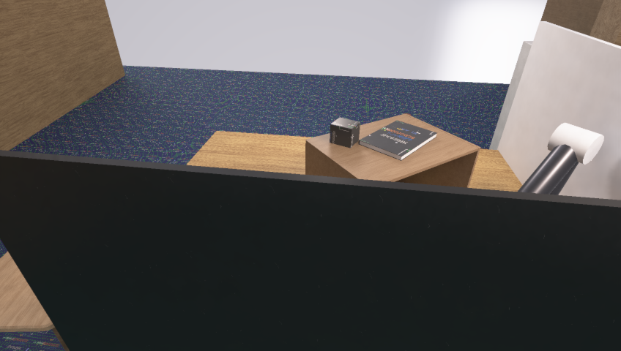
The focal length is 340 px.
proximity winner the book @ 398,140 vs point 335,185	point 335,185
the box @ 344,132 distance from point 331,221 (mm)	437
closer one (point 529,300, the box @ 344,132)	point 529,300
